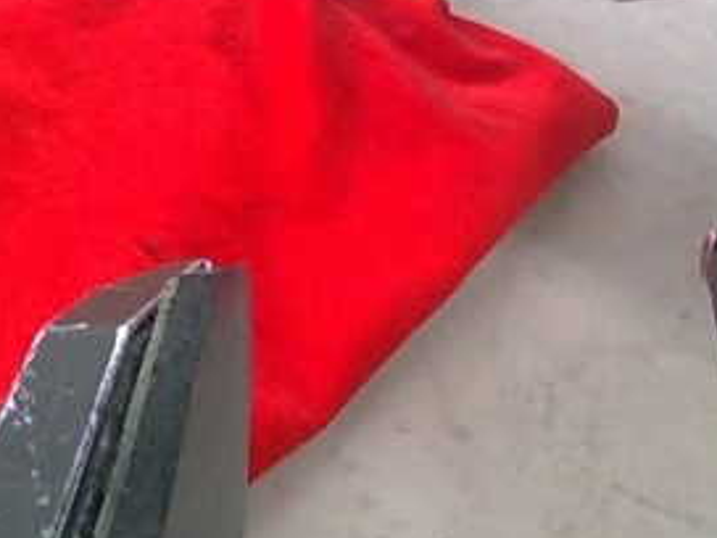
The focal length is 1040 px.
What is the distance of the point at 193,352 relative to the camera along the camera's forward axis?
0.239ft

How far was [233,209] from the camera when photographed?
0.19 m

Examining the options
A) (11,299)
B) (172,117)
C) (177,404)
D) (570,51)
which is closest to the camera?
(177,404)

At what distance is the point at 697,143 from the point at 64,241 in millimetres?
190

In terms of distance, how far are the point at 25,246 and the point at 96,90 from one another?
62 mm

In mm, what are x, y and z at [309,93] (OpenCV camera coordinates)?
(-10, -37, 221)

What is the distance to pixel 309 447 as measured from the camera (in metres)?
0.18

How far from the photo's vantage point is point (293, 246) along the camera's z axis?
198mm

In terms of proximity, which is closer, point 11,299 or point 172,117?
point 11,299

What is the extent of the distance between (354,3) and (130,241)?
0.388 ft

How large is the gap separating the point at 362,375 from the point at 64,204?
0.192 feet

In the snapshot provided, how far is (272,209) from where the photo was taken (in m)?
0.20

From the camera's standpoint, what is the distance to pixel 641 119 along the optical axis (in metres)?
0.29

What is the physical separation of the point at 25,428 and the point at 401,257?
0.465 ft

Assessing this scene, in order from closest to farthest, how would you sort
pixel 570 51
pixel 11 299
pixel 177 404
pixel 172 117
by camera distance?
pixel 177 404 < pixel 11 299 < pixel 172 117 < pixel 570 51

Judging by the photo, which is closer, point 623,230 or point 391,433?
point 391,433

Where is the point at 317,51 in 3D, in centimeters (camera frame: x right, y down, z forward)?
(-0.9, -4.8, 22.9)

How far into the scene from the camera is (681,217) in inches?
10.04

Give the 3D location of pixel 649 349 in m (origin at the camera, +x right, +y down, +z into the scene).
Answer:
(0.060, 0.017, 0.216)

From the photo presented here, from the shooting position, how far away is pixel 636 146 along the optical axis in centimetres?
27.5

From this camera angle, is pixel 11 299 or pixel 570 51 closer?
pixel 11 299

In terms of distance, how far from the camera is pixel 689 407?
206 millimetres
